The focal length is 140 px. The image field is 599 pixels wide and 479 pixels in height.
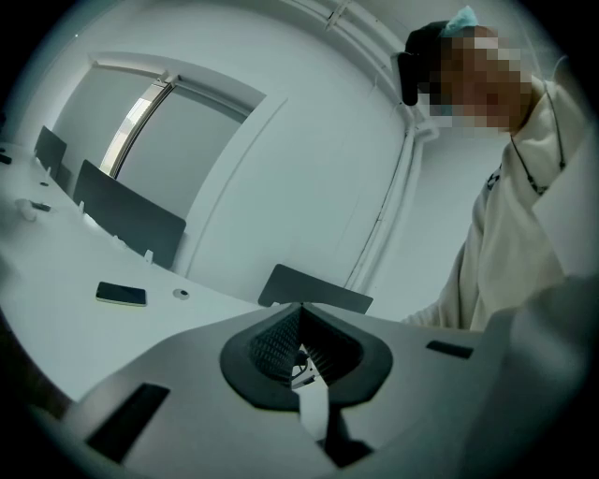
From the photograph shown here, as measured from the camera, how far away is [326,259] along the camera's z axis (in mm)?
923

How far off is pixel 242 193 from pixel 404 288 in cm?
126.4

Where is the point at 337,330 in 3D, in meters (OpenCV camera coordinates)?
(0.021, 0.054, 0.071)

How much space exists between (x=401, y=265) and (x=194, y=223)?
141.5 centimetres

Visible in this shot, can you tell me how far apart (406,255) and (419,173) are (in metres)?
0.913

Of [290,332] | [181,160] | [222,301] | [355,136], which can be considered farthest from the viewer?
[355,136]

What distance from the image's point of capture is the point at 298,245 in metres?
0.825

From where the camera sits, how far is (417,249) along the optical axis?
3.080 feet

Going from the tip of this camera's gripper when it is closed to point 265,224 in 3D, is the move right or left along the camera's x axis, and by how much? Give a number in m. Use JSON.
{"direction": "left", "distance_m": 0.191}

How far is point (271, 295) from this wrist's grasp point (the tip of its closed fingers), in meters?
0.619

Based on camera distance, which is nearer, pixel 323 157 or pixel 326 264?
pixel 323 157

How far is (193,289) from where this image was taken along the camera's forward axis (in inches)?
19.76

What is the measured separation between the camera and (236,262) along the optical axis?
0.698 metres

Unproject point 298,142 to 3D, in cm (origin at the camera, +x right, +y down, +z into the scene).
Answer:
(-1.2, -54.3, 72.5)

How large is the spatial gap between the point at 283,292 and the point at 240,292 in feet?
0.842

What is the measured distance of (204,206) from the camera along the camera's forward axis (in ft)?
1.869

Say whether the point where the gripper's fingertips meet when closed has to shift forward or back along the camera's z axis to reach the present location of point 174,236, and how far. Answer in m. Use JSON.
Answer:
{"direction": "forward", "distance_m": 0.366}

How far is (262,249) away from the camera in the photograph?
74.3 centimetres

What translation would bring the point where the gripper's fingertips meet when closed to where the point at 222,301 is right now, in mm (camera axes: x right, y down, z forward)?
(-351, 233, 436)

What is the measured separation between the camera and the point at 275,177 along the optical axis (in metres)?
0.710

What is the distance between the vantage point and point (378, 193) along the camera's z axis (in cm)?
104.7

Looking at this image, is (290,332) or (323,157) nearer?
(290,332)

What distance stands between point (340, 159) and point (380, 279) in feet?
3.114

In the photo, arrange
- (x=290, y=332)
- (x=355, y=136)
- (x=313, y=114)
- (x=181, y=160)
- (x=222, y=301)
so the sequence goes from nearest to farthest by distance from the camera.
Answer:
(x=290, y=332) < (x=222, y=301) < (x=181, y=160) < (x=313, y=114) < (x=355, y=136)

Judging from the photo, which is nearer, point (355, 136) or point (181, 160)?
point (181, 160)

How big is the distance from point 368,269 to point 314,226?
1.744 ft

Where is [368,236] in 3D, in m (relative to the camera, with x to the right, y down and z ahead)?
(0.540, -0.006, 1.059)
